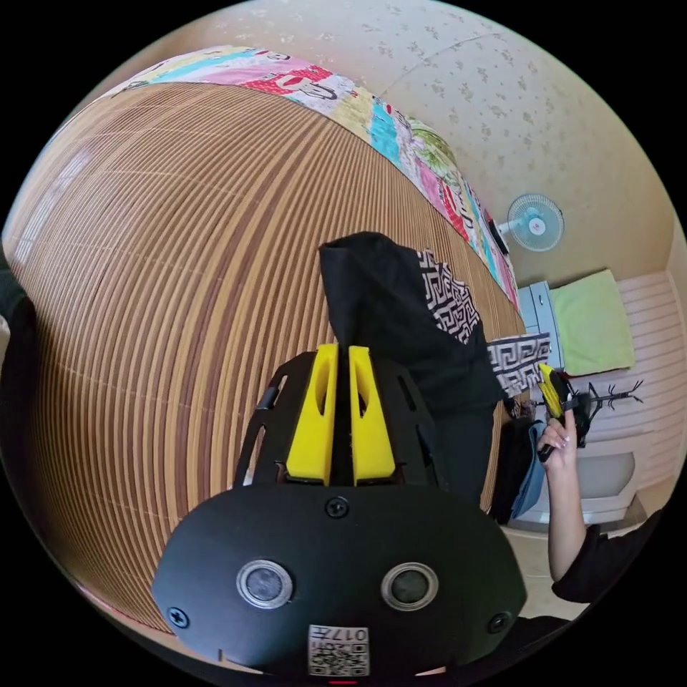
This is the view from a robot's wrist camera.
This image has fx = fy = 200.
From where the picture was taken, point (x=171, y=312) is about 91 millimetres away.
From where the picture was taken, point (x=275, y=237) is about 138 millimetres away.
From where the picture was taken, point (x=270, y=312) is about 130 millimetres away.
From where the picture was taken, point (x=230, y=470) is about 98 millimetres away.
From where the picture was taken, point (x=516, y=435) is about 403 millimetres away.
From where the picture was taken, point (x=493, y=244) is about 714 millimetres away.
